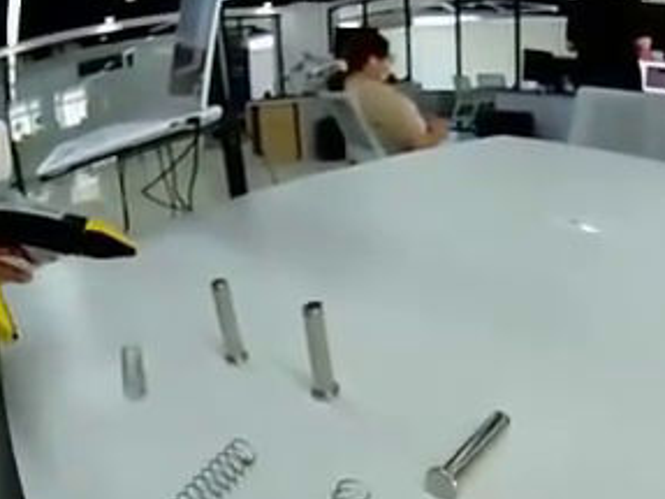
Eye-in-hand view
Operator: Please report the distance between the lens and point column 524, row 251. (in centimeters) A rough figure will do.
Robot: 47 cm
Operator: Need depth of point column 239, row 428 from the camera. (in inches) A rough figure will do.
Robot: 10 in
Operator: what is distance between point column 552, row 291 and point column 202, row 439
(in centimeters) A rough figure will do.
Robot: 29 cm
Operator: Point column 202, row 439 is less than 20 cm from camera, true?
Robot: no
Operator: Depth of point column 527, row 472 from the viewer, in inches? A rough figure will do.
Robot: 8 in
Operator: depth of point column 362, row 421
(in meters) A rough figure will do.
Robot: 0.25 m
